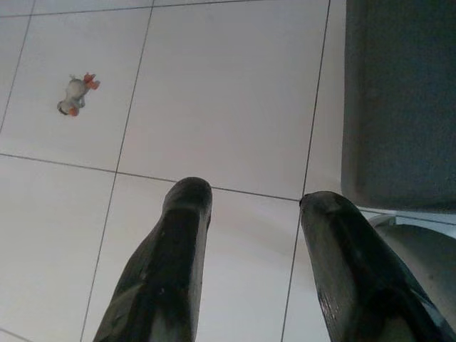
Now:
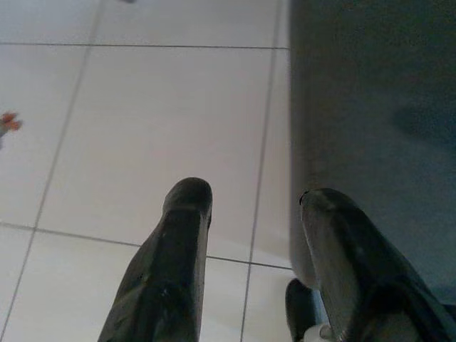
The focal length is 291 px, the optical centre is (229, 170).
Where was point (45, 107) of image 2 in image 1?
[117, 68]
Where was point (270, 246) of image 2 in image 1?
[318, 187]
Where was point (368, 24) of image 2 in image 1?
out of view
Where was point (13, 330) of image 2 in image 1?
[109, 248]
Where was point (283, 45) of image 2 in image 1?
out of view
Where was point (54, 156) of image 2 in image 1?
[127, 111]
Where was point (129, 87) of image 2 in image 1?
[187, 44]
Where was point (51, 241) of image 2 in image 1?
[130, 181]
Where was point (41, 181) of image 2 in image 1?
[118, 132]
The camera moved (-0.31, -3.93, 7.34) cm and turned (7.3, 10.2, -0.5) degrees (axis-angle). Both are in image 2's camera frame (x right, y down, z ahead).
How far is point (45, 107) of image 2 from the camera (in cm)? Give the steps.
Same point in image 1: (117, 68)
Lens distortion: small
Without the rotation = (117, 68) rotated by (-7.3, -10.2, 0.5) degrees = (59, 100)
Parallax in x = 59 − 45 = 14 px
Pixels from centre = 59 − 229 = -170 px
Depth = (focal length × move right − pixels from centre × move ahead) / parallax = (291 × (-0.31) − (-170) × 7.34) / 14 = (-90.21 − (-1247.8)) / 14 = 1157.59 / 14 = 82.7 cm
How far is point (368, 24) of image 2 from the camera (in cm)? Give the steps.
Same point in image 1: out of view, so can't triangulate
Depth ≈ 38.2 cm
